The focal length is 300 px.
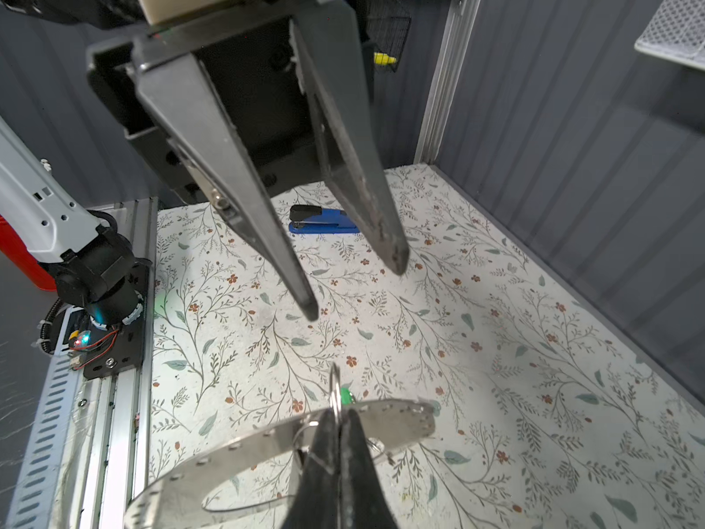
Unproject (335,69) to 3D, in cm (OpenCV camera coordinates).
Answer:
(-0.6, -5.7, 9.2)

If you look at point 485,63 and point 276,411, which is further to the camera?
point 485,63

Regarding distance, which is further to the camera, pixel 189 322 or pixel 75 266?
pixel 189 322

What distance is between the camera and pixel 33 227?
31.7 centimetres

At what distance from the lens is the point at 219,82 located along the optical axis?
100 millimetres

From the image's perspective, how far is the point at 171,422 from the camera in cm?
37.0

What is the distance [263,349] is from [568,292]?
559 mm

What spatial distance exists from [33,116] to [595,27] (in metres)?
0.963

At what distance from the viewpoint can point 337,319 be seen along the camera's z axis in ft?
1.617

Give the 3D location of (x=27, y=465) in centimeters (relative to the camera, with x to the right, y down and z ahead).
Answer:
(-37.0, 21.4, 32.5)

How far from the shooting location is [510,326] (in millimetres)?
512

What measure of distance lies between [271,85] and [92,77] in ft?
0.188

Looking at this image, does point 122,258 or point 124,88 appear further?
point 122,258

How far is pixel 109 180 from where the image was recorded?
24.27 inches

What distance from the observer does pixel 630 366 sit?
48.2 centimetres

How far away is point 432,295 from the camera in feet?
1.778

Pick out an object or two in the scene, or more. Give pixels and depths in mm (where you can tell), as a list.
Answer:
- blue stapler (322, 221): 611 mm
- green tag (346, 396)

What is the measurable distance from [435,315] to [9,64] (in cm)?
80.3
